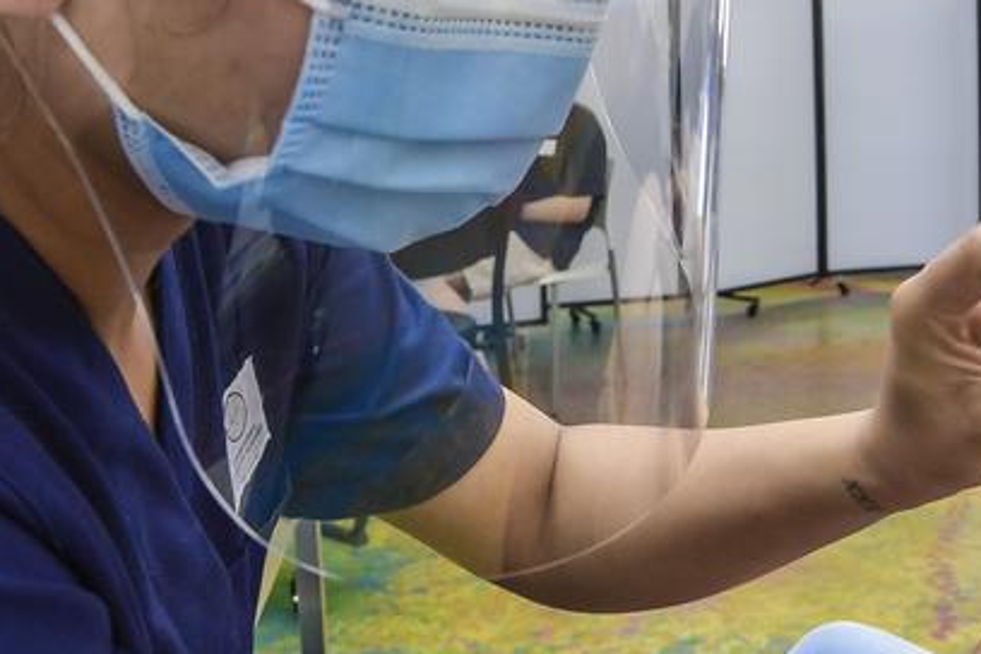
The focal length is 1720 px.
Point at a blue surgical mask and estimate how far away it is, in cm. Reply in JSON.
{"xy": [383, 97], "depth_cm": 38.8}
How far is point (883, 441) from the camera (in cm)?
57.5
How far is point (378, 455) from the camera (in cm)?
56.8
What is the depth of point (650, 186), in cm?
47.3
